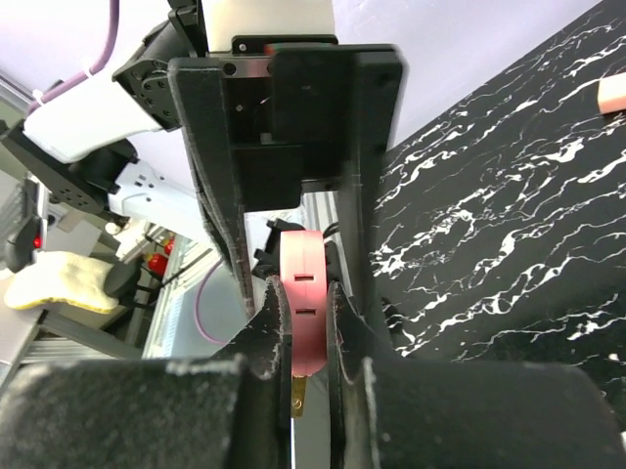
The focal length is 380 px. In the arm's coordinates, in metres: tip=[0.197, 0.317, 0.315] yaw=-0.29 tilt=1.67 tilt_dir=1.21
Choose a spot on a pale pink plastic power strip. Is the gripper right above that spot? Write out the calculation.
Pale pink plastic power strip: pixel (303, 258)
Where the gripper would land: (312, 288)
Offset right in the image ~ 0.006 m (as if seen from straight overhead; perspective puts the point's pixel left of the landing spot)
Offset up in the image ~ 0.004 m
Image right, in the arm's axes = (cos(yaw), sin(yaw)) = (cos(-0.29), sin(-0.29)) = (0.958, -0.286)
Image up, in the arm's axes = (-sin(yaw), cos(yaw)) = (0.286, 0.958)
Move = offset right * image right + offset up * image up = 0.006 * (0.958, -0.286) + 0.004 * (0.286, 0.958) = (0.007, 0.002) m
Goal = tip + move = (0.197, 0.317) + (0.007, 0.002) = (0.204, 0.319) m
Length of the move = sqrt(0.007**2 + 0.002**2) = 0.007 m
Lined up (within 0.02 m)? 0.007 < 0.02, so yes
